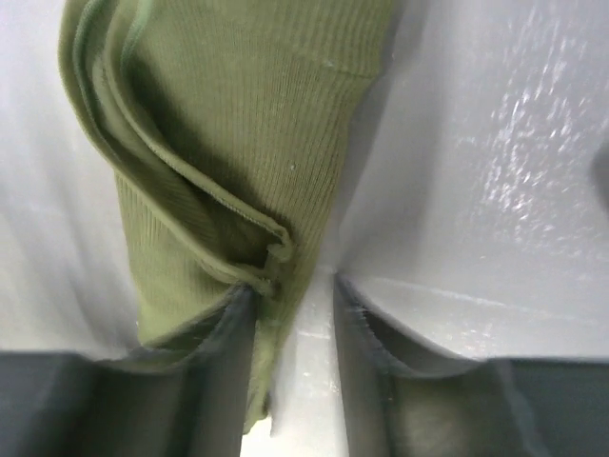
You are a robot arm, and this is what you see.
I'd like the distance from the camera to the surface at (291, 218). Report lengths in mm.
The surface at (291, 218) sits about 130 millimetres away.
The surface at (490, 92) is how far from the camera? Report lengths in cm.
Looks like 10.4 centimetres.
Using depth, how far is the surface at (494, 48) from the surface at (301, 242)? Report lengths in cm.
My estimate is 8.3 centimetres.
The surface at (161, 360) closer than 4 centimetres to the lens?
nope
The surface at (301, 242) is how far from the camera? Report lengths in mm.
The surface at (301, 242) sits about 136 millimetres away.
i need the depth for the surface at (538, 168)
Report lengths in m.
Close to 0.109 metres.
